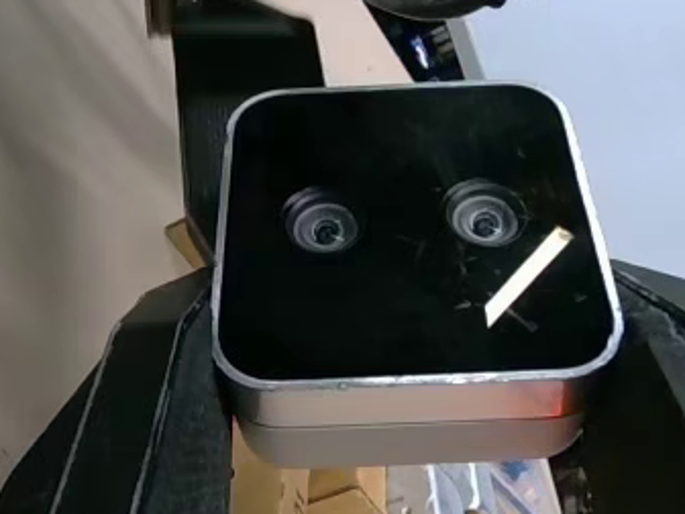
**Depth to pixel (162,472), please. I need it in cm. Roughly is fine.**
6cm

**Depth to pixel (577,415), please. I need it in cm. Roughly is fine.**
9cm

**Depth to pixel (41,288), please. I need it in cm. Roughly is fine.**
19cm

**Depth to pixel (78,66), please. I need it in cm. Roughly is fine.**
25cm

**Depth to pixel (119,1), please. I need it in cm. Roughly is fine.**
29cm

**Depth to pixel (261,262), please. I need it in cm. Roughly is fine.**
9cm

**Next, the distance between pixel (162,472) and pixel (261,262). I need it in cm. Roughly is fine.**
3cm

